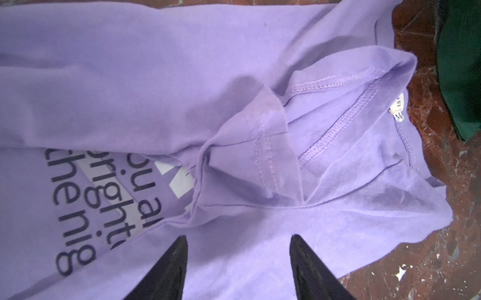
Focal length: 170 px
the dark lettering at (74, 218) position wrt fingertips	10.1cm left, 0.6cm up, 1.5cm forward
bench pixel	Not in the image
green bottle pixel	Not visible
